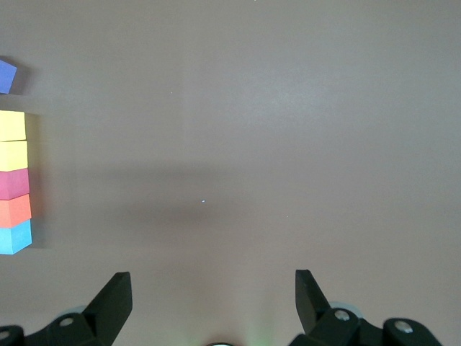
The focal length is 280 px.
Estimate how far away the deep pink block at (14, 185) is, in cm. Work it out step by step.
Real size ≈ 5.7 cm
Edge pixels: (13, 171), (15, 197)
Size in pixels = sqrt((15 - 13)^2 + (197 - 171)^2) = 26 px
Depth = focal length * real size / size in pixels = 280 * 5.7 / 26 = 61.4 cm
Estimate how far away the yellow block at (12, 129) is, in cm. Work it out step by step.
Real size ≈ 6.0 cm
Edge pixels: (12, 111), (12, 140)
Size in pixels = 140 - 111 = 29 px
Depth = focal length * real size / size in pixels = 280 * 6.0 / 29 = 57.9 cm
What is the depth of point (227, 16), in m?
0.569
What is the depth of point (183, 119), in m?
0.606
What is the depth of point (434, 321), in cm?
68.4
